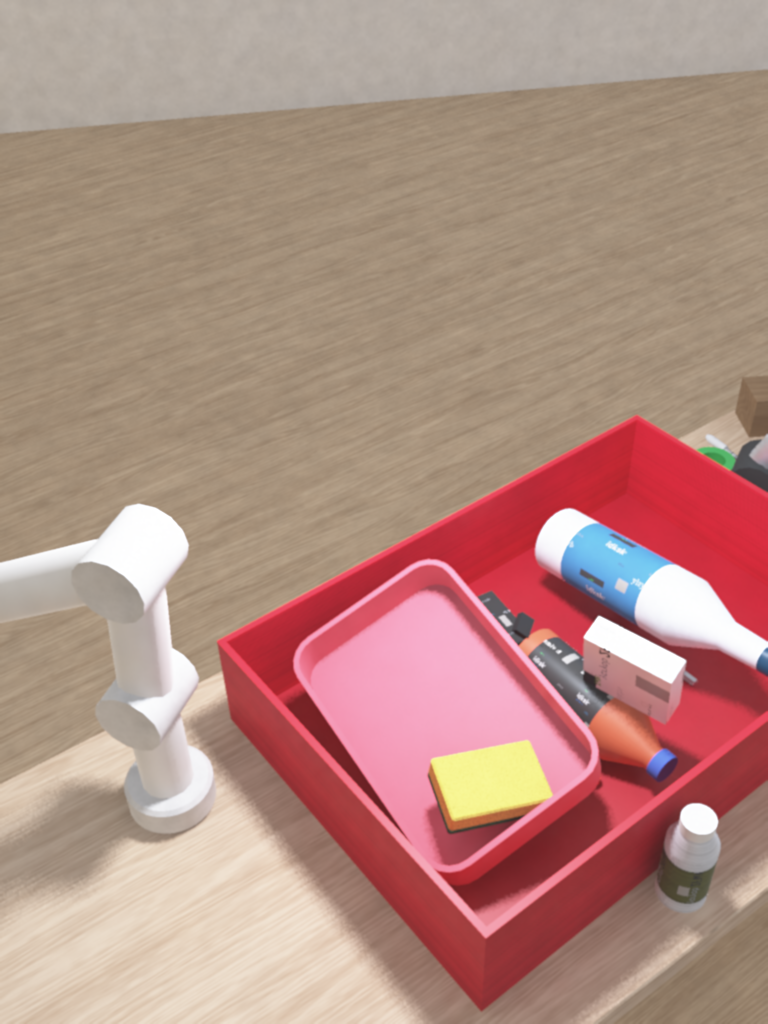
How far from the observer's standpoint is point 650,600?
115.4 cm

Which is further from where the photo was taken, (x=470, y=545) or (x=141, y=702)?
(x=470, y=545)

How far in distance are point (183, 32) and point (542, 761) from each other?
368.4cm

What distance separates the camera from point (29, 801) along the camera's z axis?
111.8 centimetres

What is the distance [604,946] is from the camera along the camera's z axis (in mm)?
986

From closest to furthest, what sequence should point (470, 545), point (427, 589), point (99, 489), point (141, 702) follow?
point (141, 702)
point (427, 589)
point (470, 545)
point (99, 489)

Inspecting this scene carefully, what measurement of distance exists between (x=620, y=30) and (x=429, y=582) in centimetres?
374.1

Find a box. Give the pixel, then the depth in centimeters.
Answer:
[633, 670], 104.6 centimeters

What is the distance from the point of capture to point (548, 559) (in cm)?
126.2

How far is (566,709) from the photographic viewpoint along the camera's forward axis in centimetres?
104.7

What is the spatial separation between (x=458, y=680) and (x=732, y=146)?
3337mm

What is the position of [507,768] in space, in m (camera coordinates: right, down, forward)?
(0.113, 0.236, 1.035)

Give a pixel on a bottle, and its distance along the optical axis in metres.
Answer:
(599, 708), 1.103 metres

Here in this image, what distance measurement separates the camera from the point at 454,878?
1010 mm

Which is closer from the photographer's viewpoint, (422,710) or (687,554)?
(422,710)

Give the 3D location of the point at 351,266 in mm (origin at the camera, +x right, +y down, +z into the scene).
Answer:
(-96, -727, 3336)

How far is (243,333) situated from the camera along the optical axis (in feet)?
10.05

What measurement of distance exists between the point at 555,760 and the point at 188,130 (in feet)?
11.87

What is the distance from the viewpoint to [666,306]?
3.11 meters
